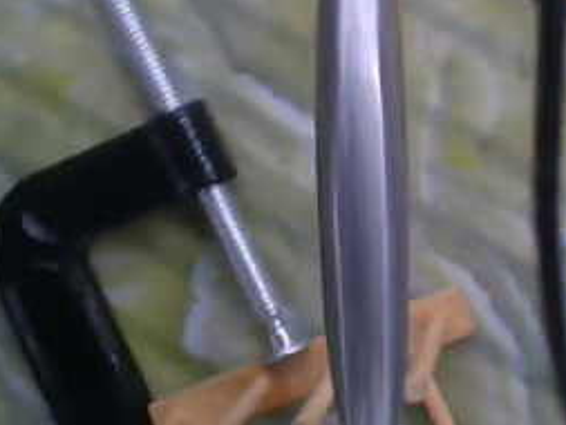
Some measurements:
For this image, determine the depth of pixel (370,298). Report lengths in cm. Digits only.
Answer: 15
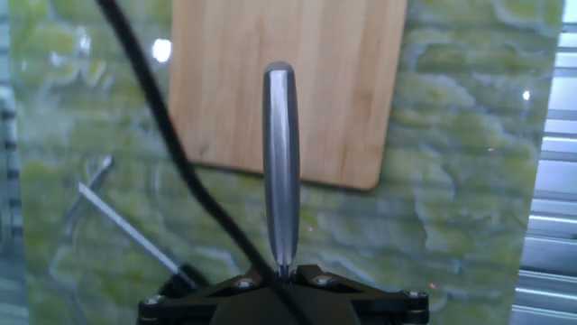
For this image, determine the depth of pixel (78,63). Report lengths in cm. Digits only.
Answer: 48
